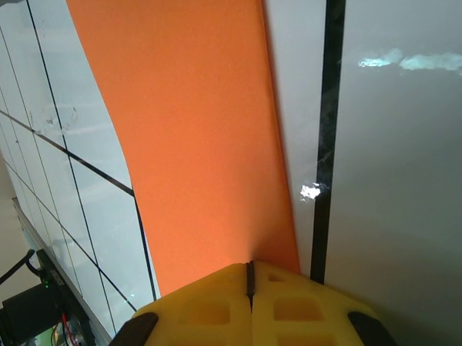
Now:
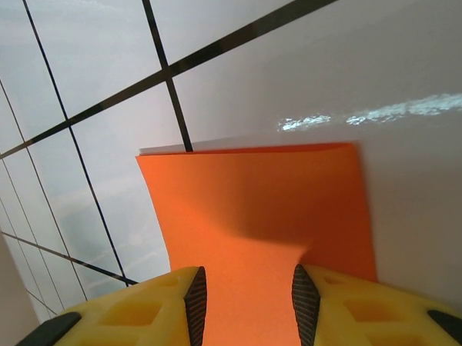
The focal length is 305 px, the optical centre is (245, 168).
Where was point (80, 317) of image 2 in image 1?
on the gripper
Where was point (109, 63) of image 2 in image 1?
out of view
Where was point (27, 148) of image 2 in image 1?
out of view
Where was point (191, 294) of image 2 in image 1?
on the gripper
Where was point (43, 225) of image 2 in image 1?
out of view
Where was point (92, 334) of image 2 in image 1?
on the gripper
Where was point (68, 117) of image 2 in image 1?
out of view
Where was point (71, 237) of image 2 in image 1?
out of view
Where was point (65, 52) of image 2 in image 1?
out of view
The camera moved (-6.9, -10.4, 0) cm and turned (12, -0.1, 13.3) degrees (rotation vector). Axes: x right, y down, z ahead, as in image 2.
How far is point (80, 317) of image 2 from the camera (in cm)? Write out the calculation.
In image 1: it moves with the camera, so can't triangulate
Estimated depth ≈ 6.3 cm
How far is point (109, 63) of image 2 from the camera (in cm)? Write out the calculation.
In image 1: out of view, so can't triangulate
Estimated depth ≈ 12.4 cm
